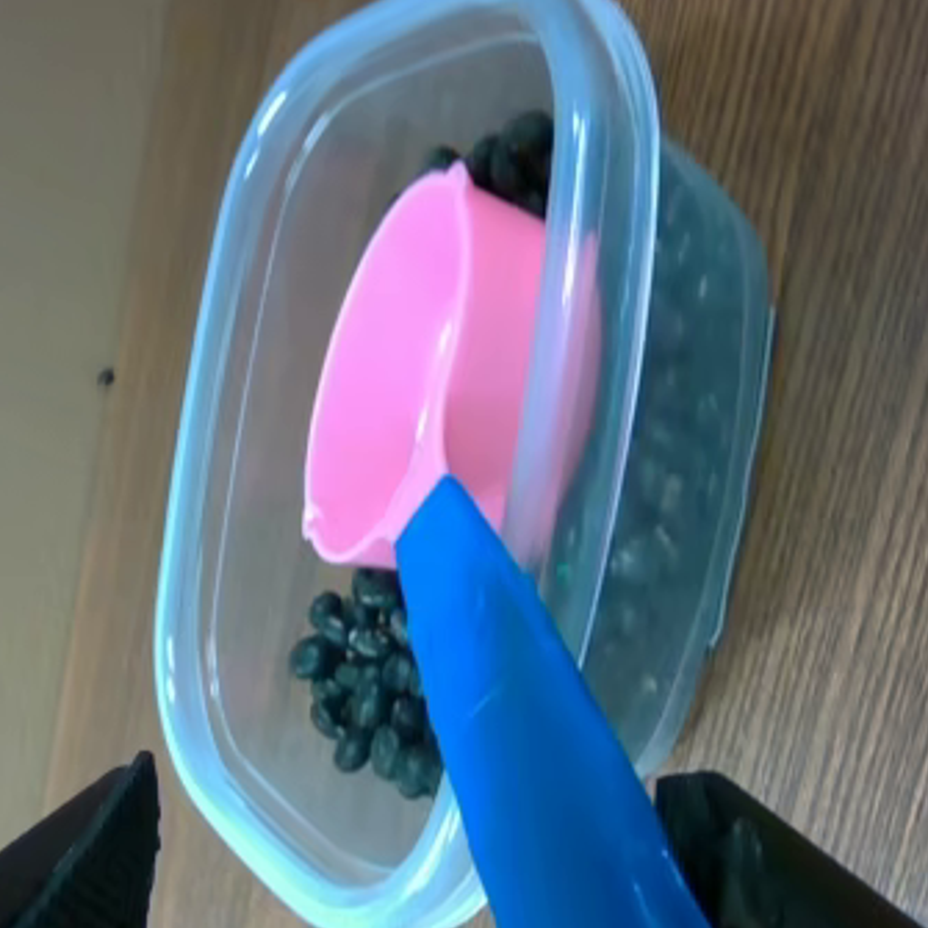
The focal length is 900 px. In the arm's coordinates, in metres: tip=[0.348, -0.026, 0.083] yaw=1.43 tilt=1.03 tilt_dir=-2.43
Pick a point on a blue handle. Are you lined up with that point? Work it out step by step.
Blue handle: pixel (591, 904)
Going straight down, the gripper lands at: (466, 805)
Gap right in the picture ~ 0.021 m
Gap up in the picture ~ -0.005 m
Picture right, in the arm's axes = (cos(yaw), sin(yaw)) = (cos(1.43), sin(1.43)) = (0.140, 0.990)
Picture up, in the arm's axes = (-sin(yaw), cos(yaw)) = (-0.990, 0.140)
Move = gap right * picture right + gap up * picture up = 0.021 * (0.140, 0.990) + (-0.005) * (-0.990, 0.140) = (0.008, 0.020) m
New position = tip + move = (0.348, -0.026) + (0.008, 0.020) = (0.356, -0.006) m
Length of the move = sqrt(0.008**2 + 0.020**2) = 0.022 m
Lined up (within 0.02 m)? 0.022 >= 0.02, so no
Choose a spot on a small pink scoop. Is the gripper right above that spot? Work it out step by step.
Small pink scoop: pixel (464, 308)
Going straight down, the gripper lands at: (466, 805)
Gap right in the picture ~ -0.023 m
Gap up in the picture ~ 0.068 m
Picture right, in the arm's axes = (cos(yaw), sin(yaw)) = (cos(1.43), sin(1.43)) = (0.140, 0.990)
Picture up, in the arm's axes = (-sin(yaw), cos(yaw)) = (-0.990, 0.140)
Move = gap right * picture right + gap up * picture up = -0.023 * (0.140, 0.990) + 0.068 * (-0.990, 0.140) = (-0.071, -0.013) m
New position = tip + move = (0.348, -0.026) + (-0.071, -0.013) = (0.277, -0.039) m
Length of the move = sqrt((-0.071)**2 + (-0.013)**2) = 0.072 m
Lined up (within 0.02 m)? 0.072 >= 0.02, so no
